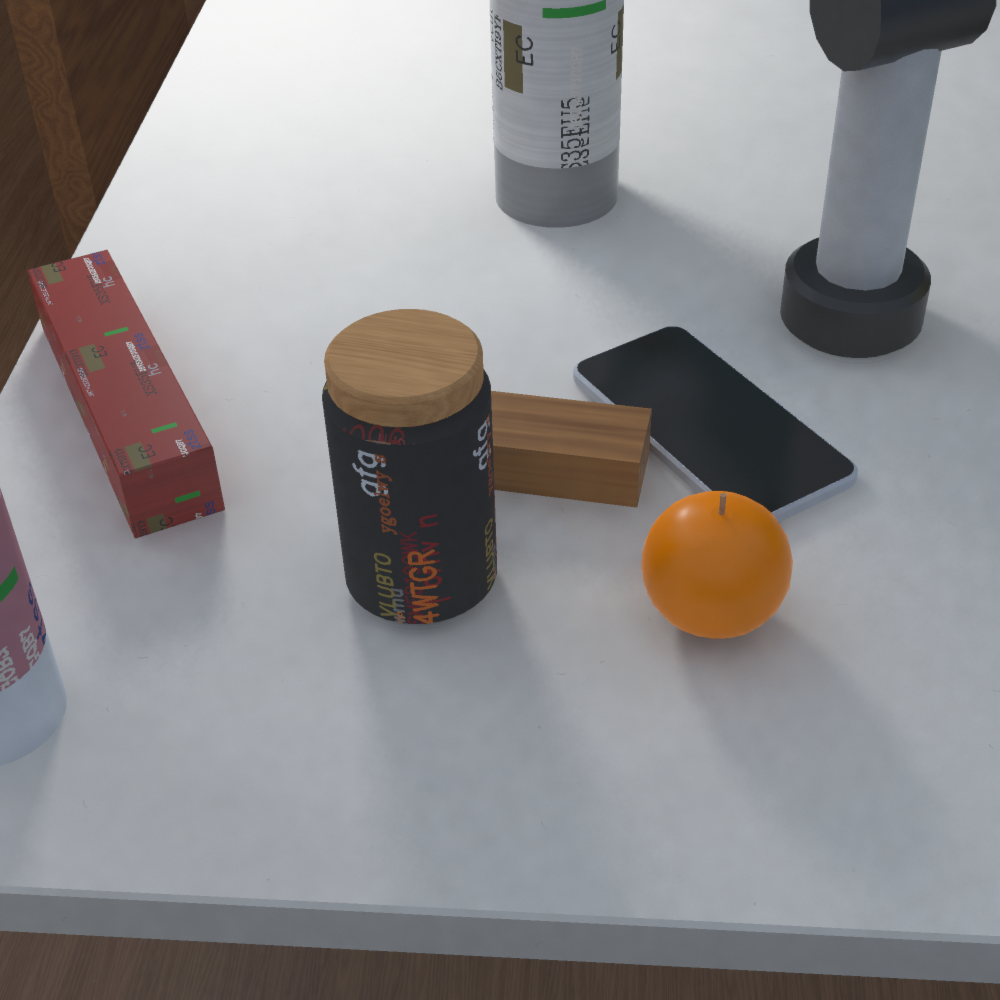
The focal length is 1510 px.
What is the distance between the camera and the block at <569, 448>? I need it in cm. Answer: 71.0 cm.
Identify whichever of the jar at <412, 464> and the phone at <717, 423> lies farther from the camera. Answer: The phone.
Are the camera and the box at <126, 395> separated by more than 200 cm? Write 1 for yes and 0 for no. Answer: 0
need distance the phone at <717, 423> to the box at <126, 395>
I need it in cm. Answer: 29.0 cm.
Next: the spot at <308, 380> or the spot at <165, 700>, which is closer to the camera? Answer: The spot at <165, 700>.
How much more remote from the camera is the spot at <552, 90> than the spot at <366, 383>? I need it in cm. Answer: 26.2 cm.
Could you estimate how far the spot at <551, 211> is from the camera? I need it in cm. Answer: 90.1 cm.
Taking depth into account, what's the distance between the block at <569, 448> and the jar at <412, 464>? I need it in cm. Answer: 13.2 cm.
